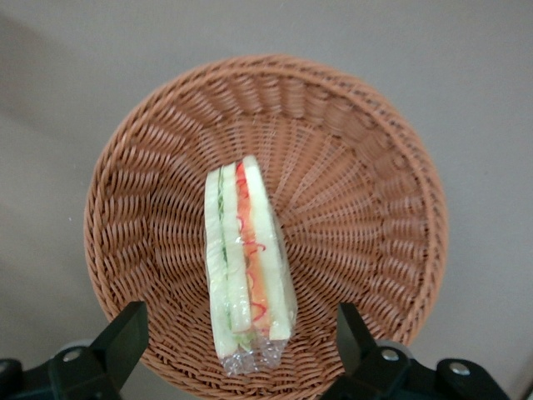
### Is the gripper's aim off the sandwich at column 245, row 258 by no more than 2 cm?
Yes.

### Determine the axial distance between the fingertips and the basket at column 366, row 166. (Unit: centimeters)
13.7 cm.

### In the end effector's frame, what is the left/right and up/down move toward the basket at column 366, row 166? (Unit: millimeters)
Right: 101 mm / up: 65 mm.

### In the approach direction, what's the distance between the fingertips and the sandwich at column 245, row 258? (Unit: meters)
0.054 m.

